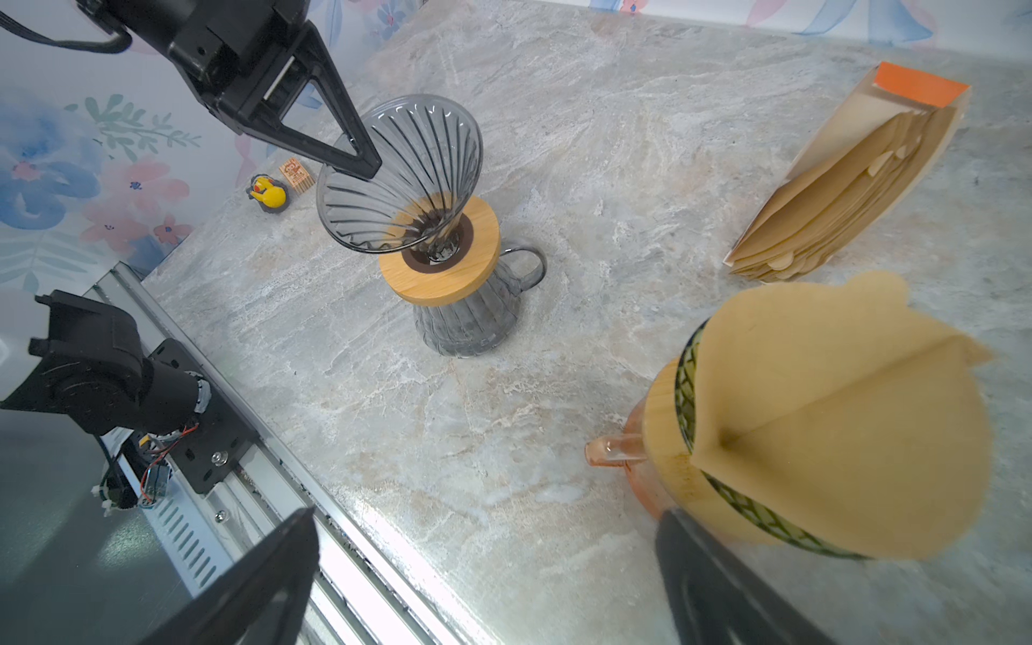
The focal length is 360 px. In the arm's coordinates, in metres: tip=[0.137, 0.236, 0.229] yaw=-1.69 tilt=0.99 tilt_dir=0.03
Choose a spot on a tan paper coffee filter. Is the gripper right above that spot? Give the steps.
Tan paper coffee filter: pixel (844, 424)
Where the gripper would land: (547, 531)
Error right in the picture ≈ 0.139 m
Error up in the picture ≈ 0.036 m
Picture right, in the arm's axes = (cos(yaw), sin(yaw)) = (cos(-1.69), sin(-1.69)) = (-0.119, -0.993)
Picture up, in the arm's axes = (-sin(yaw), cos(yaw)) = (0.993, -0.119)
Move = error right · picture right + error up · picture up = 0.139 · (-0.119, -0.993) + 0.036 · (0.993, -0.119) = (0.019, -0.142) m
New position = tip + move = (0.137, 0.236) + (0.019, -0.142) = (0.156, 0.094) m
Length of the move = √(0.019² + (-0.142)²) = 0.143 m
Lined up (within 0.02 m)? 0.143 ≥ 0.02, so no
